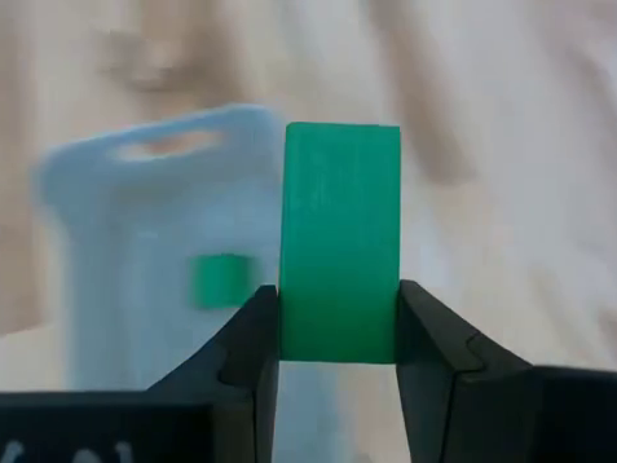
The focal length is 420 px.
**Width of the small green block located at (221,270) please. Roughly is fine.**
approximately 37 mm

**Depth to the small green block located at (221,270), please. Roughly is fine.**
approximately 244 mm

